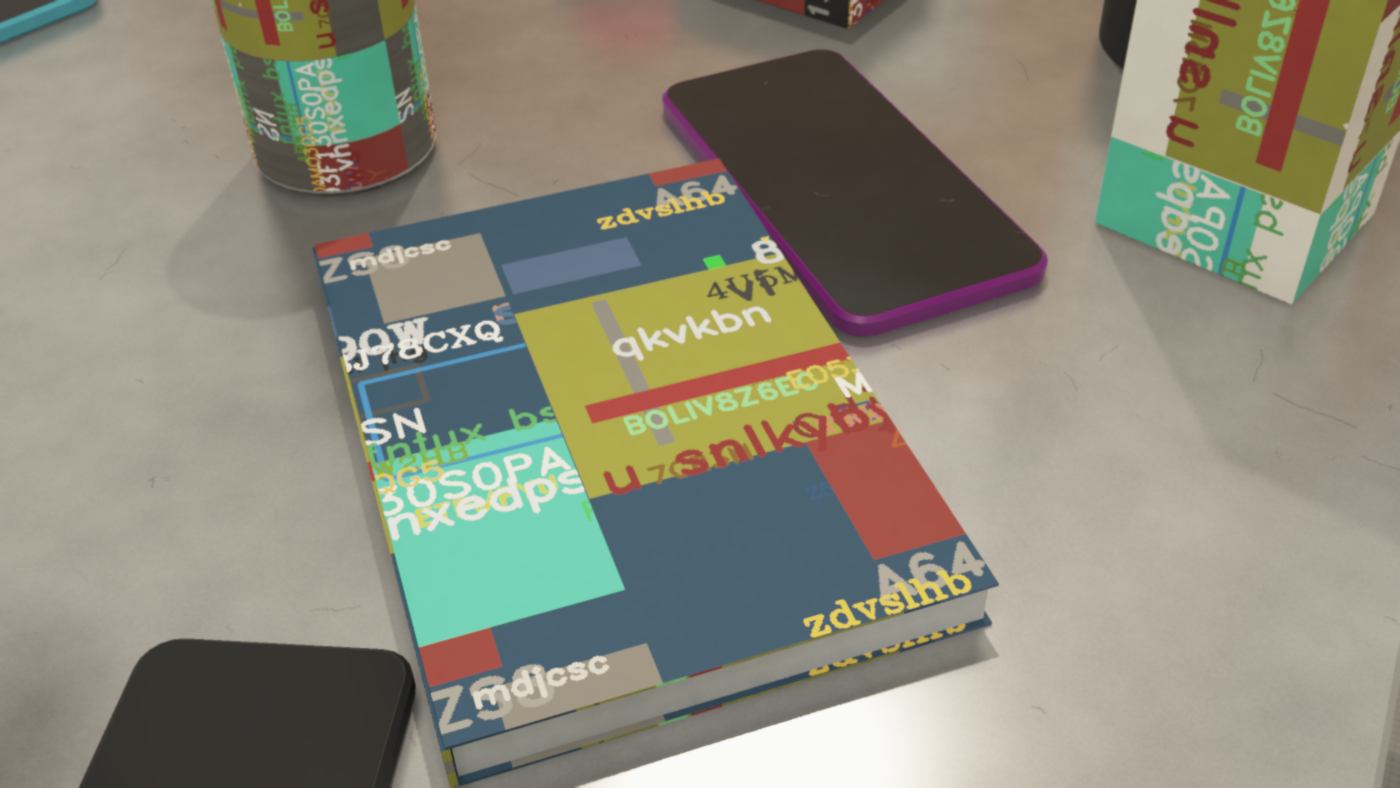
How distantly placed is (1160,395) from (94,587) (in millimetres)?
303

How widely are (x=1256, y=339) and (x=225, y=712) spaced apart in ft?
1.032

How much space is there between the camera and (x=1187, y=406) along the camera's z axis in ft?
1.406

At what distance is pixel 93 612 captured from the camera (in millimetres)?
380

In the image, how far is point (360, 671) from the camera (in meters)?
0.354

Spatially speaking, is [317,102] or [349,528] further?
[317,102]

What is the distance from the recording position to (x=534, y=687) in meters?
0.340

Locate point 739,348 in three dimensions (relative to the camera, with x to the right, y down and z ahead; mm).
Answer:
(12, -13, 428)

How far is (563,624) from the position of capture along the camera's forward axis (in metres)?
0.353

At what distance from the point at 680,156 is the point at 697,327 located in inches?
4.67

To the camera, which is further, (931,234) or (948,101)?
(948,101)

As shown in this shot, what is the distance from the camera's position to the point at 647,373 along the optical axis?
0.421m

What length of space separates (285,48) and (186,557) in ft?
0.579

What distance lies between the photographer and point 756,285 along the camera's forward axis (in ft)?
1.476

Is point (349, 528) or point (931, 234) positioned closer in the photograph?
point (349, 528)

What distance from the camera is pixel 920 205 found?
1.617 feet

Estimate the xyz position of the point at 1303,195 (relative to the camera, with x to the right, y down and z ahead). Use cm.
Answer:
(18.0, -5.9, 43.9)
